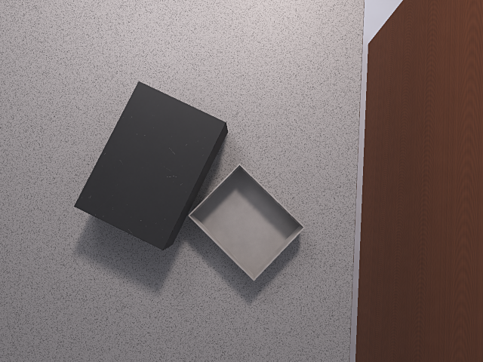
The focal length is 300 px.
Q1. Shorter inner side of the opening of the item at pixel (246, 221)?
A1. 5 inches.

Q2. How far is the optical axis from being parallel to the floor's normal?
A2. 4°.

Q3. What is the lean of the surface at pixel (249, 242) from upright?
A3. 90°.

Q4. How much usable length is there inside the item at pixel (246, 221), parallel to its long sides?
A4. 6 inches.

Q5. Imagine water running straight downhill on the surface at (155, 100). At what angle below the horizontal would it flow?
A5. 0°.

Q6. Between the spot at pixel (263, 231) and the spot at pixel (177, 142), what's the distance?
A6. 9 inches.

